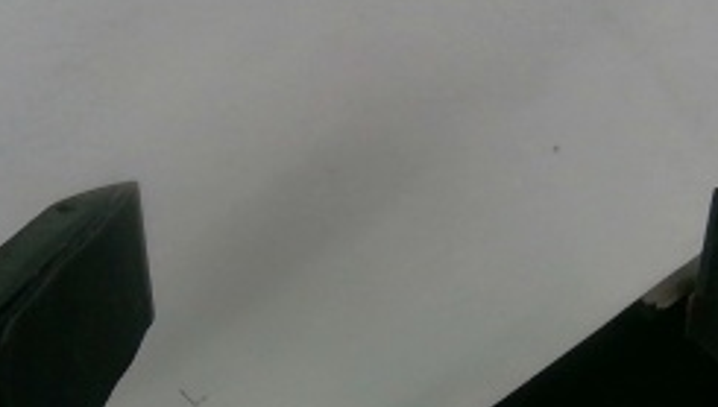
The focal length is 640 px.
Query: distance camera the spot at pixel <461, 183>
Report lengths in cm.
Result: 18.6
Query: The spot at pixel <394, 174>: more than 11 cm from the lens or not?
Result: Yes.
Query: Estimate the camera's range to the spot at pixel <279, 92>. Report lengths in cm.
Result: 17.8
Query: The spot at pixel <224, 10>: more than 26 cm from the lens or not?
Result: No.
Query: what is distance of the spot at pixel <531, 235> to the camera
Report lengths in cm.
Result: 19.1
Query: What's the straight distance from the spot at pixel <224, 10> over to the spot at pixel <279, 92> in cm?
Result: 2.7
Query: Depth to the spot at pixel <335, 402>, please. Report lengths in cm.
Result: 20.0
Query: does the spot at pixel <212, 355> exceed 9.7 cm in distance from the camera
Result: Yes.
